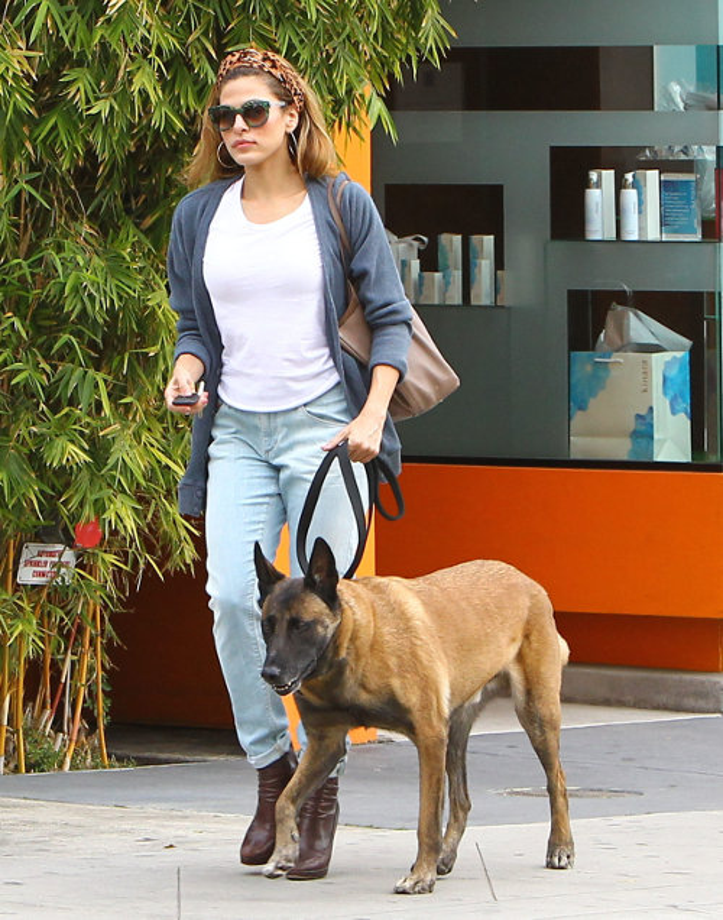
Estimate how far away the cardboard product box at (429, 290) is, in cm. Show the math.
Edge pixels: (430, 271), (430, 305)
Physical size ≈ 17.3 cm
Size in pixels = 305 - 271 = 34 px
Focal length ≈ 3580 px
Distance = focal length · physical size / size in pixels = 3580 · 17.3 / 34 = 1821.6 cm
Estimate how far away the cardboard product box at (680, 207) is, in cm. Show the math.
Edge pixels: (679, 173), (681, 241)
Physical size ≈ 32.5 cm
Size in pixels = √((681 - 679)² + (241 - 173)²) = 68 px
Distance = focal length · physical size / size in pixels = 3580 · 32.5 / 68 = 1711.0 cm
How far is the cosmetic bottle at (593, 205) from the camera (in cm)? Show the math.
Edge pixels: (594, 170), (593, 240)
Physical size ≈ 34.6 cm
Size in pixels = √((594 - 593)² + (240 - 170)²) = 70 px
Distance = focal length · physical size / size in pixels = 3580 · 34.6 / 70 = 1769.5 cm
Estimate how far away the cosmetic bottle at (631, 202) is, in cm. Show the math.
Edge pixels: (629, 171), (629, 241)
Physical size ≈ 33.7 cm
Size in pixels = 241 - 171 = 70 px
Distance = focal length · physical size / size in pixels = 3580 · 33.7 / 70 = 1723.5 cm
